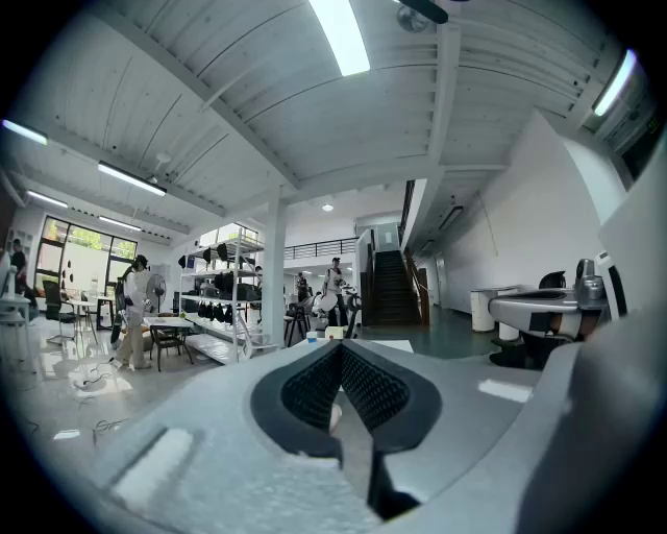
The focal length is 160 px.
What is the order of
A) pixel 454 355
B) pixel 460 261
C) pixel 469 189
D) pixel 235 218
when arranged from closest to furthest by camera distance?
1. pixel 454 355
2. pixel 469 189
3. pixel 235 218
4. pixel 460 261

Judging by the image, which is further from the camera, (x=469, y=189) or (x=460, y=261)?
(x=460, y=261)

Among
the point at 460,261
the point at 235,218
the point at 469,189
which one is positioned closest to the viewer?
the point at 469,189

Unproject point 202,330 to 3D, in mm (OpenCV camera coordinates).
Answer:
(-3020, 1553, 2828)

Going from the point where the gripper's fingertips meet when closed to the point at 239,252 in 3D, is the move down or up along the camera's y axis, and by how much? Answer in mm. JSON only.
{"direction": "up", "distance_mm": 181}

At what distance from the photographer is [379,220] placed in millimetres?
6410

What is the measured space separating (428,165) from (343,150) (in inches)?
43.79

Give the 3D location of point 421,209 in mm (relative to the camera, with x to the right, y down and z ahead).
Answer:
(1703, -1045, 2733)

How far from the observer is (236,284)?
1774mm

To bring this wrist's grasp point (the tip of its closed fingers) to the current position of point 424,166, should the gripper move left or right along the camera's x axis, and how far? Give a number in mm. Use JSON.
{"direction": "right", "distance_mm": 1155}

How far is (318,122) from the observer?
132.5 cm

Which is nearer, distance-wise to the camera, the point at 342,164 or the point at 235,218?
the point at 342,164

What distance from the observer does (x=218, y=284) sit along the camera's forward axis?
5.791 ft

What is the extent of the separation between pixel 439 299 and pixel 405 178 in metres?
4.205

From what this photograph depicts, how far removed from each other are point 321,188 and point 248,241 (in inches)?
50.52

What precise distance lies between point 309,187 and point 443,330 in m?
3.464

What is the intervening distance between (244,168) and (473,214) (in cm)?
433.9

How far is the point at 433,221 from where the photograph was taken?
3583 mm

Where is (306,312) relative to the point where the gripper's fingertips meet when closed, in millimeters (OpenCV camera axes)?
(-434, 731, 2284)

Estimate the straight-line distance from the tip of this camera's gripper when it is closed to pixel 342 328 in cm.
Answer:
113.1

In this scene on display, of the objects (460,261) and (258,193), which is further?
(460,261)

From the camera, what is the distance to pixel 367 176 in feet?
6.282

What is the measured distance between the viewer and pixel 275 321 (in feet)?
6.748

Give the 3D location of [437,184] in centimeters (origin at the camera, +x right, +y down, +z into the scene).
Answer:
(153.3, -117.1, 194.1)

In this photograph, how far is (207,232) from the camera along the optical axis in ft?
10.531

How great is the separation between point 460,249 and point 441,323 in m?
1.930

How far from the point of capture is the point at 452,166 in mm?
1567
